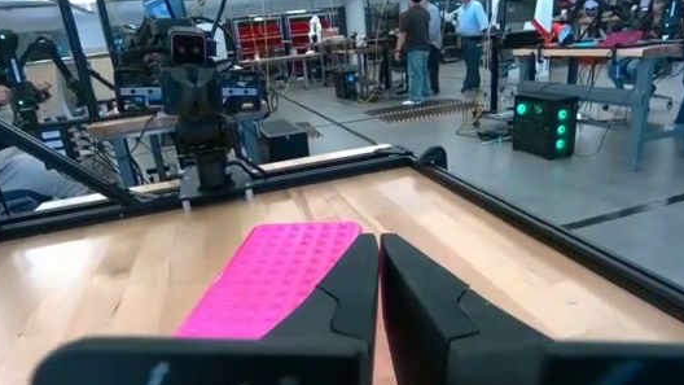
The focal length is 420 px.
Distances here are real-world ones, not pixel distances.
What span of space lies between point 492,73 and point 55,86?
326.1 centimetres

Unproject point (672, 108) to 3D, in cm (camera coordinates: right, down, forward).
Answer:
(274.0, -69.7, 346.3)

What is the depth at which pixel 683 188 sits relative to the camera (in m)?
2.459

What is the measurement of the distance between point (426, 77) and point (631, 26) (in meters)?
2.016

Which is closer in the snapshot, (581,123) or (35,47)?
(35,47)

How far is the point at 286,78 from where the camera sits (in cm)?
500.8

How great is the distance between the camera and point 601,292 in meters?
0.390

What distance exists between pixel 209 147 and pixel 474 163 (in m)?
2.800

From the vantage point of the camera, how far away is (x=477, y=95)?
412.6 cm

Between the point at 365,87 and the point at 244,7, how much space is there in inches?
64.39

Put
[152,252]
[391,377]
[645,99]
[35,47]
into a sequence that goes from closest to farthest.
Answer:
[391,377], [152,252], [35,47], [645,99]

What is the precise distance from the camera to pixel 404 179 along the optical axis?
741 mm

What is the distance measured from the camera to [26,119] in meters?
1.892

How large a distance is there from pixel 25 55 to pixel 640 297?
2.517m

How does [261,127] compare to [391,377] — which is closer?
[391,377]

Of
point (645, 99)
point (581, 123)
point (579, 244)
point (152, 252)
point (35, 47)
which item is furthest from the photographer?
point (581, 123)

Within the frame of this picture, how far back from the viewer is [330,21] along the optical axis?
481.3 cm

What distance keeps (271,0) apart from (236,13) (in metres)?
0.414

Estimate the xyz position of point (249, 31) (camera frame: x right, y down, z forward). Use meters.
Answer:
(-1.023, -1.772, 4.567)

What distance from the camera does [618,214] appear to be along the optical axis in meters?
2.268

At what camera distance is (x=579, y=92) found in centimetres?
295.1

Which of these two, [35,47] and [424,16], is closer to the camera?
[35,47]

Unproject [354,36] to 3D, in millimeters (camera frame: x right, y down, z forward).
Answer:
(141, -1792, 4798)
